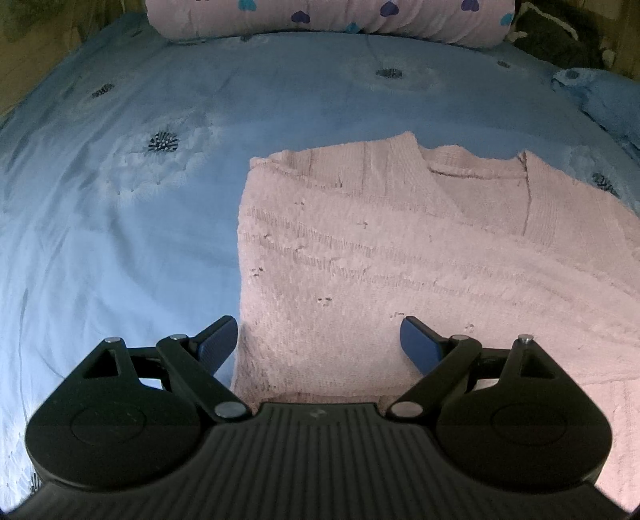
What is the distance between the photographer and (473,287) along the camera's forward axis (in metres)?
0.196

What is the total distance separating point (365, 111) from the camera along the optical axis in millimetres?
335

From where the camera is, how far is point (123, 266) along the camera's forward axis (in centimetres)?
22.6

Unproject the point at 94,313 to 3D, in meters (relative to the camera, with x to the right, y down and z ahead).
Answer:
(-0.188, 0.048, 0.200)

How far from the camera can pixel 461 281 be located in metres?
0.199

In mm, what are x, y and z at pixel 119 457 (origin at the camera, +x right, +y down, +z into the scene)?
(-39, 39, 39)

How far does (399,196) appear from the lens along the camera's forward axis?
0.802 feet

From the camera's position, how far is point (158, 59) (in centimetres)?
52.1

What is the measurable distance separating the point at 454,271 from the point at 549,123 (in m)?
0.379

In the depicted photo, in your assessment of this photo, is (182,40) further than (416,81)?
Yes

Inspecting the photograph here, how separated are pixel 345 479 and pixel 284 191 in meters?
0.221

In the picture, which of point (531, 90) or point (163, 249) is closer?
point (163, 249)

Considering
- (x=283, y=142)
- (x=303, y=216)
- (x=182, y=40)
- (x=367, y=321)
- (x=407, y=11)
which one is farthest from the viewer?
(x=182, y=40)

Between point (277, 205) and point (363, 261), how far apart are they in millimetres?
81

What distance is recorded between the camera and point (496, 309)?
0.186 metres

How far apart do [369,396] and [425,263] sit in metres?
0.101

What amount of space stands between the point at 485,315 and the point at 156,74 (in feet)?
2.170

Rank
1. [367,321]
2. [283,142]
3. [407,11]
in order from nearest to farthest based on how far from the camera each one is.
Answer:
[367,321] < [283,142] < [407,11]

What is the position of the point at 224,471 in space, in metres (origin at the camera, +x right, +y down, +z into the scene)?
(-0.017, 0.039, 0.043)

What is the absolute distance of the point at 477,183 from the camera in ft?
0.857

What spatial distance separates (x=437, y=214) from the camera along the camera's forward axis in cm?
23.4

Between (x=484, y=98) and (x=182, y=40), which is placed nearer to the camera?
(x=484, y=98)

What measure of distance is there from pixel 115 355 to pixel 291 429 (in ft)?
0.210
